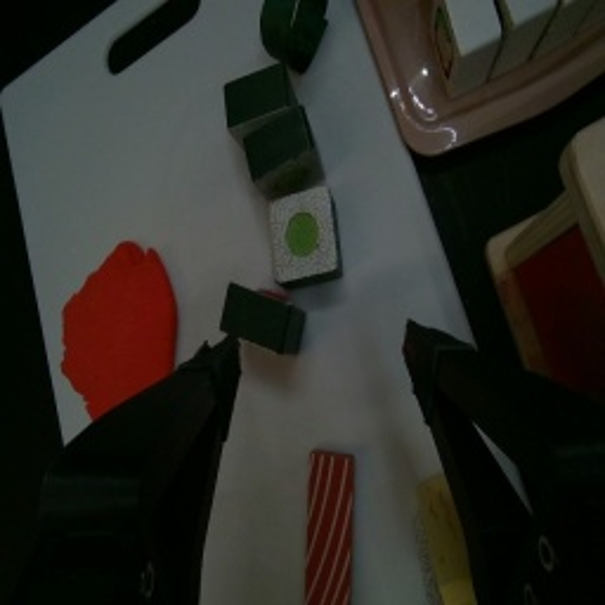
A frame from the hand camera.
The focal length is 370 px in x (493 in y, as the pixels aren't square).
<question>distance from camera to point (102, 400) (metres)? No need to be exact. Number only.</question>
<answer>0.25</answer>
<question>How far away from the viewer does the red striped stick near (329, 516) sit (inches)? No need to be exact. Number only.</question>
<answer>8</answer>
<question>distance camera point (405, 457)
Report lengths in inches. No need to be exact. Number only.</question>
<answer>8</answer>
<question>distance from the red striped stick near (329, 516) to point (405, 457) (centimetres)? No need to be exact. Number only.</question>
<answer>5</answer>
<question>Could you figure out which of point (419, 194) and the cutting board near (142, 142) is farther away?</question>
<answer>cutting board near (142, 142)</answer>
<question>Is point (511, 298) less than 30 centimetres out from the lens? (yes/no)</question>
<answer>yes</answer>
